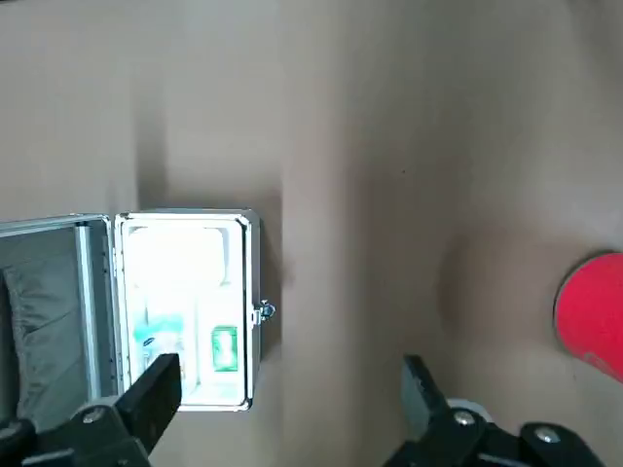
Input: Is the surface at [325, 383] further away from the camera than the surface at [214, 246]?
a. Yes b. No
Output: a
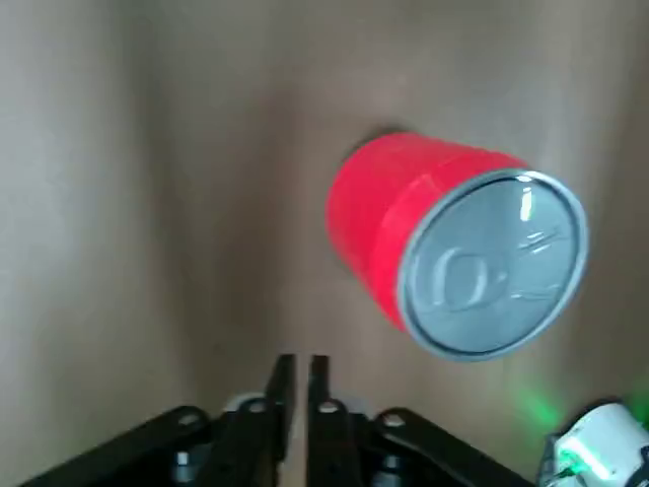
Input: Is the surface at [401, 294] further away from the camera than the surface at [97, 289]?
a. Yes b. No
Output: b
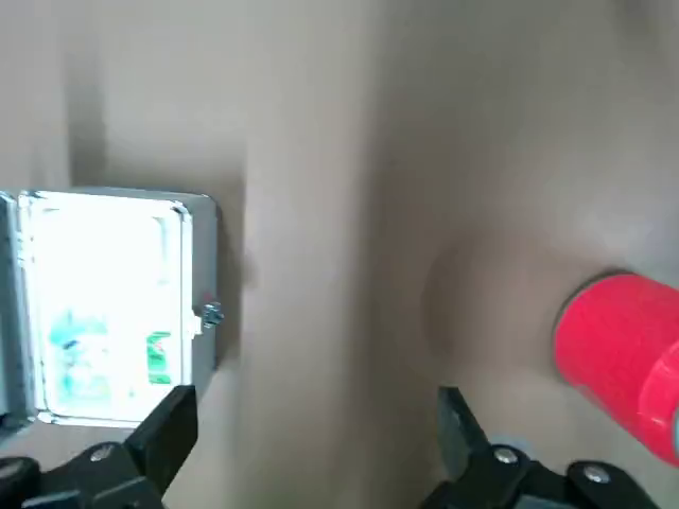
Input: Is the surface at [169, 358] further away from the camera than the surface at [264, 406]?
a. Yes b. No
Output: b
